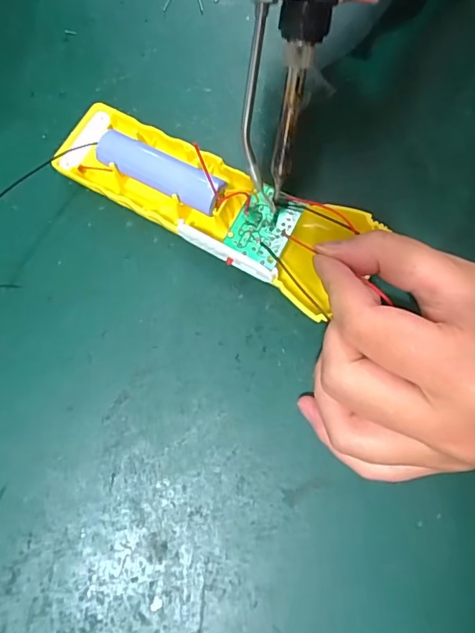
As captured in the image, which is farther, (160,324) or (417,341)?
(160,324)

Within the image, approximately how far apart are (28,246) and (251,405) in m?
0.135

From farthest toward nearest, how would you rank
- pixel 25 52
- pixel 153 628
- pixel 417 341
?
pixel 25 52 → pixel 153 628 → pixel 417 341

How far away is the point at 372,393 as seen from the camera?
0.593ft

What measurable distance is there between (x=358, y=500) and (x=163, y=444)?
86mm

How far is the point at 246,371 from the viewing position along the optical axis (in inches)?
9.39

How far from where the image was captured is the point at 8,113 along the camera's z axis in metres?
0.257

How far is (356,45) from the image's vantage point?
26.0 centimetres

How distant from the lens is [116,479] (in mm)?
232

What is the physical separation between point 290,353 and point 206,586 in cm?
9.8

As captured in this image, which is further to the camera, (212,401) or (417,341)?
(212,401)

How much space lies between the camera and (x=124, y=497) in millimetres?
231

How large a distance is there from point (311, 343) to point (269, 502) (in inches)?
2.72

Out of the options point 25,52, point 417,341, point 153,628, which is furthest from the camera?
point 25,52

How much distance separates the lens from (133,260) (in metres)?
0.245

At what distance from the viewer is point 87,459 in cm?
23.3

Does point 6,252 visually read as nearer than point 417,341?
No

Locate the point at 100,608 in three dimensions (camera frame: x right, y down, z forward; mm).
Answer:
(-55, 110, 225)

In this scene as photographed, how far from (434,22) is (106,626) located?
337 millimetres

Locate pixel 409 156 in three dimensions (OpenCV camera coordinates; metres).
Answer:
(0.093, -0.088, 0.254)

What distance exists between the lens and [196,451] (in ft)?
0.766

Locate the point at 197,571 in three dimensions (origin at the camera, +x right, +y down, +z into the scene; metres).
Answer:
(-0.017, 0.098, 0.227)

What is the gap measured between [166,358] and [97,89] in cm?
15.5
